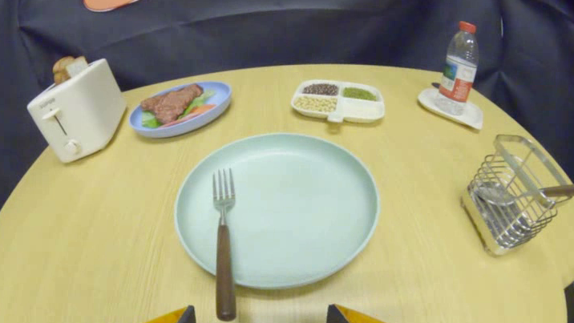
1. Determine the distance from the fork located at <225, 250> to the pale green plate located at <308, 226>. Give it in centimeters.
Best guess: 8.8 cm.
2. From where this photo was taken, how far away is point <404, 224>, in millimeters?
Depth: 239 mm.
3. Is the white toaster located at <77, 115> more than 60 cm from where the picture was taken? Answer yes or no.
No.
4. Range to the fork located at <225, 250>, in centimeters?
That's 18.6 cm.
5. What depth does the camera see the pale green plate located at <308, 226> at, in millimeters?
The depth is 240 mm.
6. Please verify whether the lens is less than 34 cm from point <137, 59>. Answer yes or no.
No.
